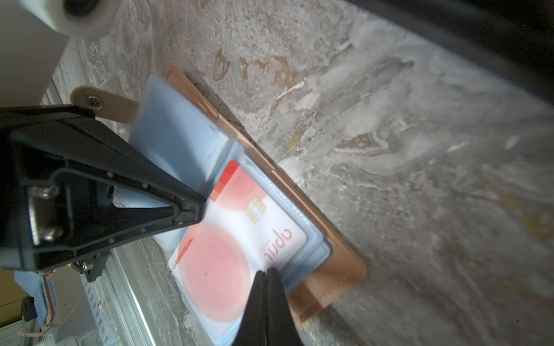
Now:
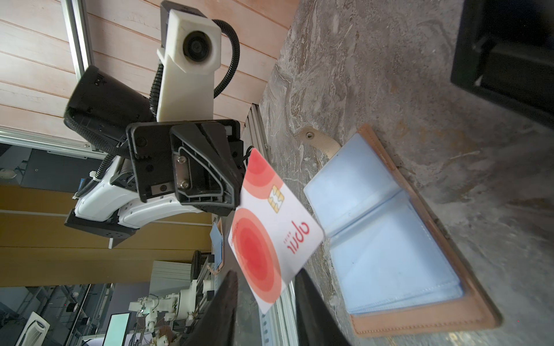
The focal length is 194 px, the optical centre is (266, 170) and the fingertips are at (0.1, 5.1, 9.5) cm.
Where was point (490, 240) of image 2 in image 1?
[326, 199]
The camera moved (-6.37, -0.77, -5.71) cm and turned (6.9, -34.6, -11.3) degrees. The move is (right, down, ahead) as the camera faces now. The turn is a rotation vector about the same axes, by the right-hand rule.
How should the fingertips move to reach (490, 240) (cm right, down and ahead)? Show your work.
In image 1: (326, 199)
Lens distortion: small
Without the rotation = (326, 199) rotated by (-6.9, 34.6, 11.3) degrees = (502, 281)
Disparity in y = 281 - 240 = 41 px
Pixels from centre = 281 - 170 = 111 px
Depth = (focal length × move down - pixels from centre × move ahead) / disparity = (194 × (-0.77) - 111 × (-5.71)) / 41 = (-149.38 - (-633.81)) / 41 = 484.43 / 41 = 11.8 cm
Right of the camera ≈ 13.8 cm
Down from the camera ≈ 4.0 cm
From the fingertips = (right, down, depth) - fingertips = (13.8, 4.0, 11.8) - (0.1, 5.1, 9.5) = (13.7, -1.1, 2.3) cm
Between the fingers? no
